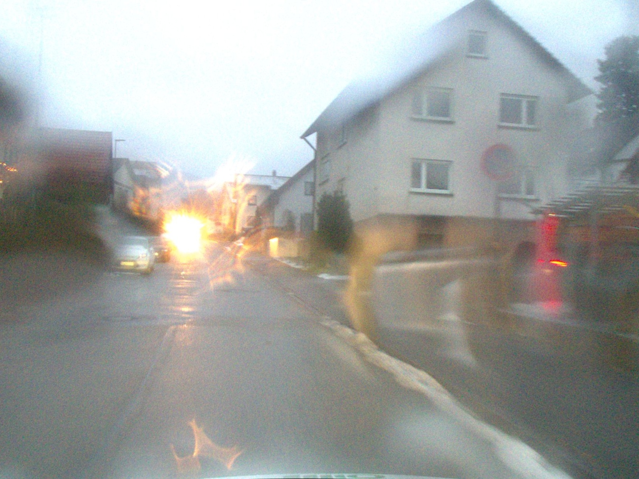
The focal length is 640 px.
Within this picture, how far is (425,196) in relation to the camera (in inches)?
1064

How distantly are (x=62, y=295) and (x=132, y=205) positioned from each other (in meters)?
60.0

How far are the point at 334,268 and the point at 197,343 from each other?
17.4 meters

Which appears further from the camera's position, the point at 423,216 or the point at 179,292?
the point at 423,216

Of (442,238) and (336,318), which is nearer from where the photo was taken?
(336,318)

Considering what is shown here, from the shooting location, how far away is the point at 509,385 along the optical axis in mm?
6750

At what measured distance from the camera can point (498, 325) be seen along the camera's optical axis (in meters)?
10.9

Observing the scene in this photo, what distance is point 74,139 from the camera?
43346 mm

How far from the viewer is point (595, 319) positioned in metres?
10.3

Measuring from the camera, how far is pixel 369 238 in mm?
27613

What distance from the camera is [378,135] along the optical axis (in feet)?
89.2

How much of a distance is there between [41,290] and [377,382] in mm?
12797

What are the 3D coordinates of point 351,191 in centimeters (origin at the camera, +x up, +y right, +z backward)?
(222, 155, -3111)

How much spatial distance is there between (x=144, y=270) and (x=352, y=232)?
28.8ft

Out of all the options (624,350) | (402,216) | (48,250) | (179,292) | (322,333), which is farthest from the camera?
(402,216)

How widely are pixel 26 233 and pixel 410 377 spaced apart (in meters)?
16.0

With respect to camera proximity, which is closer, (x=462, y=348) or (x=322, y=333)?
(x=462, y=348)

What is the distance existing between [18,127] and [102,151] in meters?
6.17

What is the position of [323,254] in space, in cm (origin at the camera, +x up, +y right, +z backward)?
(-58, 18, -2697)

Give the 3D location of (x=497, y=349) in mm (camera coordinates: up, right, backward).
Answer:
(-1411, 2387, -8715)

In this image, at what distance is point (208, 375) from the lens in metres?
7.61

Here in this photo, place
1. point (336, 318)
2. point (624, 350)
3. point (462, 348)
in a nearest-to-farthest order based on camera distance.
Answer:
point (624, 350) < point (462, 348) < point (336, 318)

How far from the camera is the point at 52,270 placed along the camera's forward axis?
2335 cm
